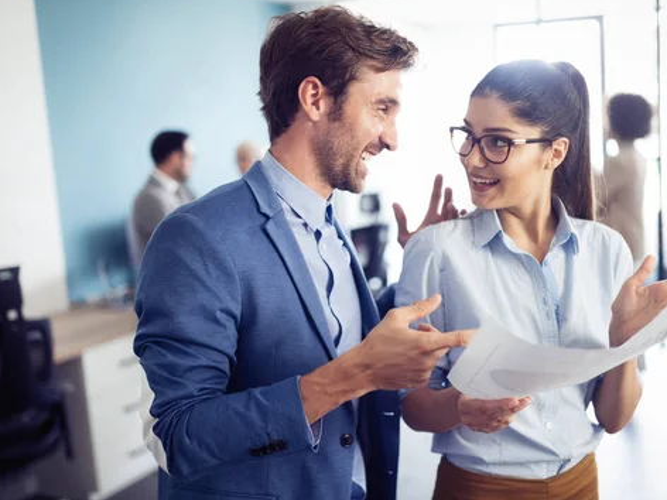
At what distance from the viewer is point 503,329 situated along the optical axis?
86 centimetres

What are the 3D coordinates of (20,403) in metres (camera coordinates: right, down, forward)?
(-1.33, 0.65, 2.98)

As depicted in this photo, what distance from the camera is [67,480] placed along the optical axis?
3.60m

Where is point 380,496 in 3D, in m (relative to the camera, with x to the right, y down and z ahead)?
(0.10, 0.50, 1.39)

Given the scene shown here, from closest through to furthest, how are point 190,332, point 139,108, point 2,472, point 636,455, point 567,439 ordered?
1. point 190,332
2. point 567,439
3. point 2,472
4. point 636,455
5. point 139,108

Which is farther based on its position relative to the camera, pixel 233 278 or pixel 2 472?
pixel 2 472

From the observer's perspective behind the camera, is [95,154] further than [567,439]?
Yes

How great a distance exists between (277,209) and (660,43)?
500 centimetres

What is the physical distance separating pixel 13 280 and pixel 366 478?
2112mm

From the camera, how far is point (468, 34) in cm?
824

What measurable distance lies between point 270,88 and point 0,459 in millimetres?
2379

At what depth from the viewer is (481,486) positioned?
4.11 ft

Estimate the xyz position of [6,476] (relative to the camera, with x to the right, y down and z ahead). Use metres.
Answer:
(-1.44, 1.00, 3.08)

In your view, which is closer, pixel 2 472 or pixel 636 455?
pixel 2 472

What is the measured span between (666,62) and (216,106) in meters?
3.87

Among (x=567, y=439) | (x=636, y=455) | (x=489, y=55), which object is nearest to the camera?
(x=567, y=439)

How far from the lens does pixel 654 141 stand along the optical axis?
17.7ft

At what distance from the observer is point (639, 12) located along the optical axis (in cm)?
638

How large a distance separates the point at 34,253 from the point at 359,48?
3.33 meters

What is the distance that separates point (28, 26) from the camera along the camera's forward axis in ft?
13.1

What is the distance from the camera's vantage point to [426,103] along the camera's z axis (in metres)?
8.51

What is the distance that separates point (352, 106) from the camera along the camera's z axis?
50.7 inches

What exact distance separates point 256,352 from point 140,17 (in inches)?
170
